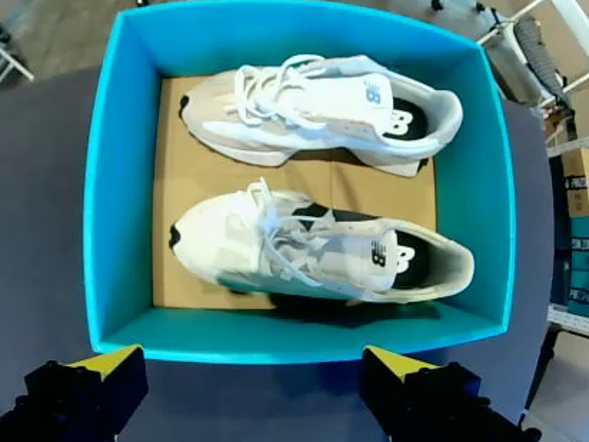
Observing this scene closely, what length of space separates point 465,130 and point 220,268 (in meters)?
0.308

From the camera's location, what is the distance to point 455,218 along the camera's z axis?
0.328 meters

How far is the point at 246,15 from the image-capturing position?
0.229 metres

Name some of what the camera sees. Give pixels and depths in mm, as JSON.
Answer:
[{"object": "shoebox", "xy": [117, 176], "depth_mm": 227}, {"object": "white sneaker", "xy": [320, 255], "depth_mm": 252}]

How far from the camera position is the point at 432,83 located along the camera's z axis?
1.124ft

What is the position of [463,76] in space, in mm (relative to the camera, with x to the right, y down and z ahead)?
(203, -169, 283)

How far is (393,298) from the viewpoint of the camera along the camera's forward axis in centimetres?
26.2

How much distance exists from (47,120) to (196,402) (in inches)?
17.58

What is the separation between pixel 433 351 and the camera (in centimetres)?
36.3

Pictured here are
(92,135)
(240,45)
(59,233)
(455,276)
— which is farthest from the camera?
(59,233)

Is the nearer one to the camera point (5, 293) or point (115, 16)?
point (5, 293)

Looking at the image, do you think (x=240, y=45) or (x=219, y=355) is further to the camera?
(x=240, y=45)

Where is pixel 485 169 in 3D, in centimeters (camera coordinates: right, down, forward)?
(20.5, -5.7, 27.2)

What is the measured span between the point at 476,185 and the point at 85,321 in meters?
0.498

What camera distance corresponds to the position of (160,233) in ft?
1.046

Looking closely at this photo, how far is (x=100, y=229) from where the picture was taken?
0.641 feet

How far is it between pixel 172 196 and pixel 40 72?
1.554m

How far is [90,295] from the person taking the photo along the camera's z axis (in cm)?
18.0
